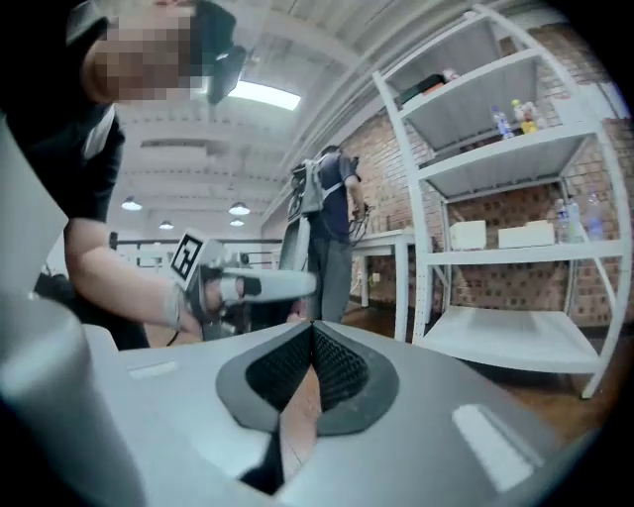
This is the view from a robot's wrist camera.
Looking at the surface at (193, 155) and the surface at (311, 264), the one further back is the surface at (193, 155).
Looking at the surface at (328, 161) and the surface at (427, 344), the one further back is the surface at (328, 161).
Looking at the surface at (196, 260) and the surface at (308, 135), the one further back is the surface at (308, 135).
Seen from the camera, the surface at (256, 136) lies at a depth of 207cm.
